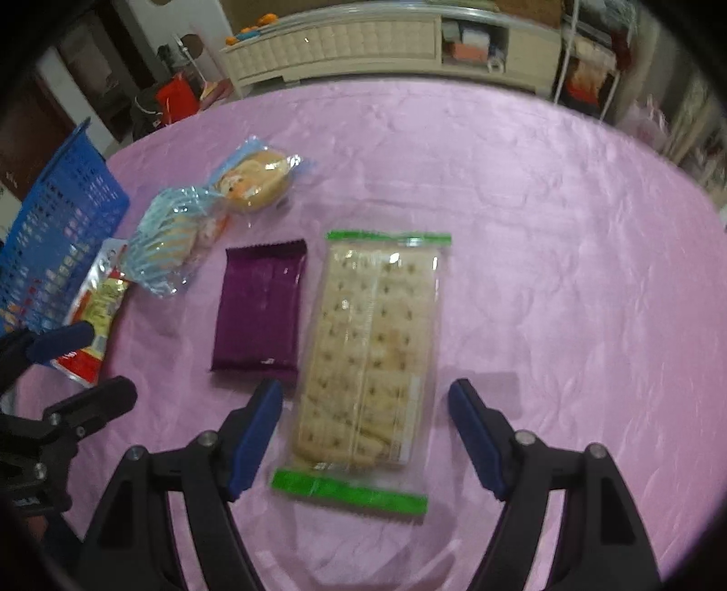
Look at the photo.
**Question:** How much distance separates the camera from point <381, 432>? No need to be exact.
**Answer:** 4 inches

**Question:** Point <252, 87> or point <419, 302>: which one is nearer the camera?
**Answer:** point <419, 302>

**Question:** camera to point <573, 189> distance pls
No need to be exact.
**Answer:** 6 inches

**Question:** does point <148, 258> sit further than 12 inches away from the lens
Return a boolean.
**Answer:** false

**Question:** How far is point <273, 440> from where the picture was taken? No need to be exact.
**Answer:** 5 inches

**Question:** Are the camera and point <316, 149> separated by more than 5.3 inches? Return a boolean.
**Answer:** true

